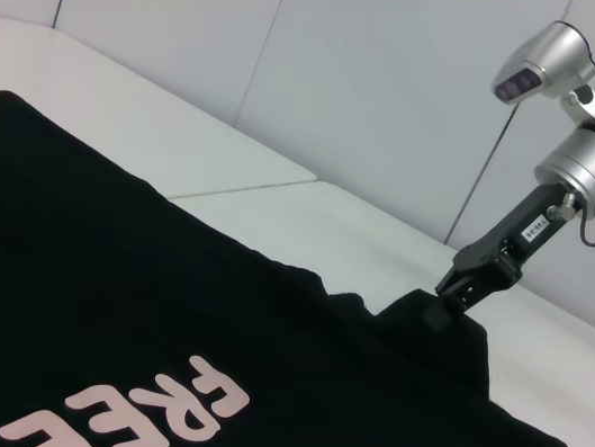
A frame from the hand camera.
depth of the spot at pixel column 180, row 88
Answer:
103.7 centimetres.
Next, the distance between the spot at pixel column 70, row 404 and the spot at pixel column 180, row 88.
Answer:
76.1 centimetres.
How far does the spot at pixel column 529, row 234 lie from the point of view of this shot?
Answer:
53.6 centimetres.
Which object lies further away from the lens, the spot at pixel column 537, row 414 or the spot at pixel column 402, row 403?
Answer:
The spot at pixel column 537, row 414.
